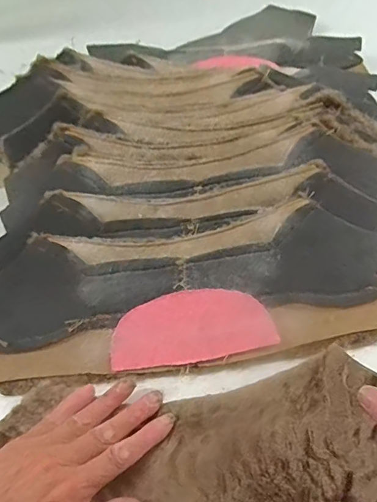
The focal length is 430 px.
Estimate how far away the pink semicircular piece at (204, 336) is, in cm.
36.0
